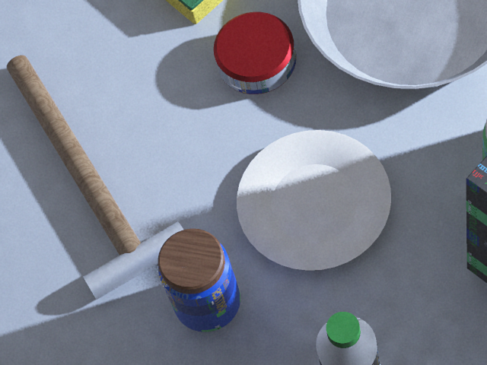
<question>What's the straight distance from the bottle at (347, 341) over to the jar at (198, 280)?</question>
<answer>0.5 feet</answer>
<question>Please report the distance between the lens and the hammer at (90, 188).</question>
<answer>5.5 feet</answer>
<question>is the bottle at (347, 341) nearer to camera compared to the point at (221, 83)</question>
<answer>yes</answer>
